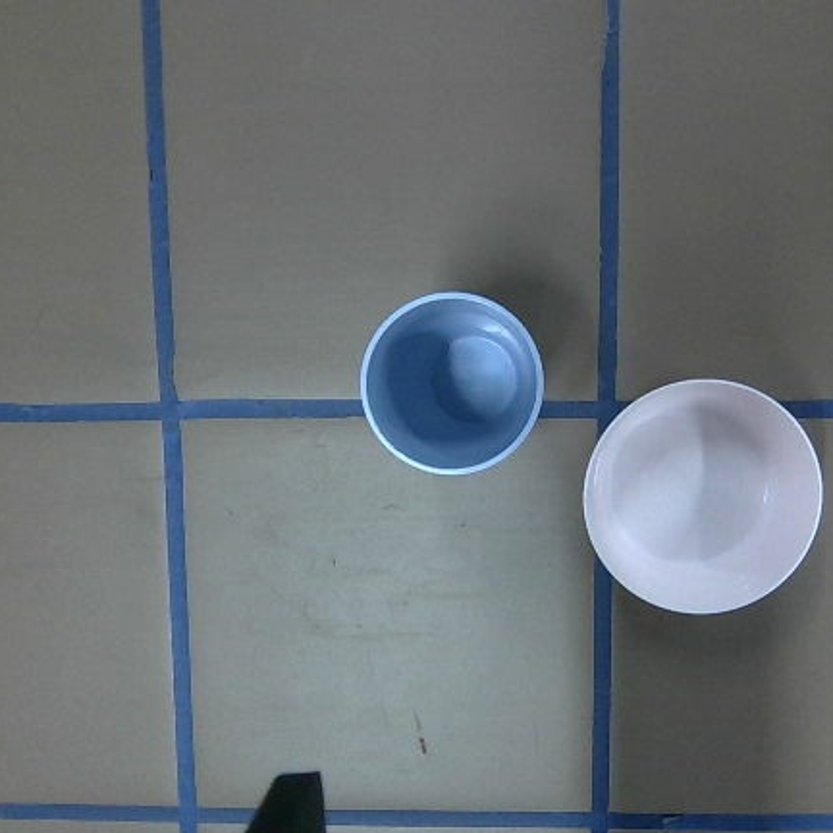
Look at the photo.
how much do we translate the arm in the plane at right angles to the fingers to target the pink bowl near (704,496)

I'd say 3.3 inches right and 0.2 inches up.

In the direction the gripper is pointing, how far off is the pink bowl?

13.0 inches ahead.

